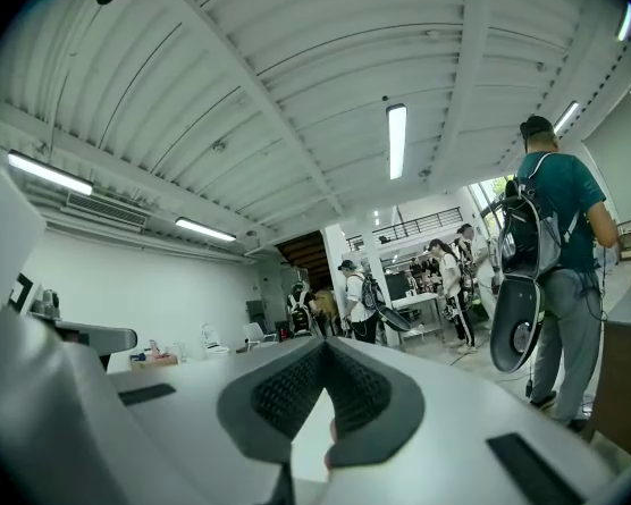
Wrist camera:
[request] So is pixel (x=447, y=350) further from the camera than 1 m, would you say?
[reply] yes
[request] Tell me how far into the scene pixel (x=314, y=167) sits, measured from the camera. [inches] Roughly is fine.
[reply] The depth is 81 in.
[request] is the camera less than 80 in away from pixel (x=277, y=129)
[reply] yes
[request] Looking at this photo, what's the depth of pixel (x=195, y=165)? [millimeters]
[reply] Around 1726 mm.
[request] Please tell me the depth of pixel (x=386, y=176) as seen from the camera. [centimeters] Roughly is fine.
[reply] 269 cm from the camera.
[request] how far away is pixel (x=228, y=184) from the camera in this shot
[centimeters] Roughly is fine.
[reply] Approximately 222 cm.
